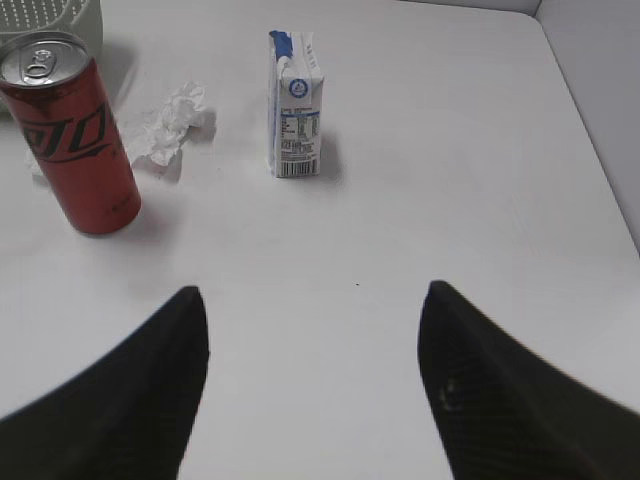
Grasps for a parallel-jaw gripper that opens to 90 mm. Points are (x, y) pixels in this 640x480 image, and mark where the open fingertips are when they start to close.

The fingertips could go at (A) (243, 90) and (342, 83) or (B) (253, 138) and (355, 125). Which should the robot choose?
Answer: A

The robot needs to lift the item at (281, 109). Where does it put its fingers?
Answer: [[259, 89], [328, 83]]

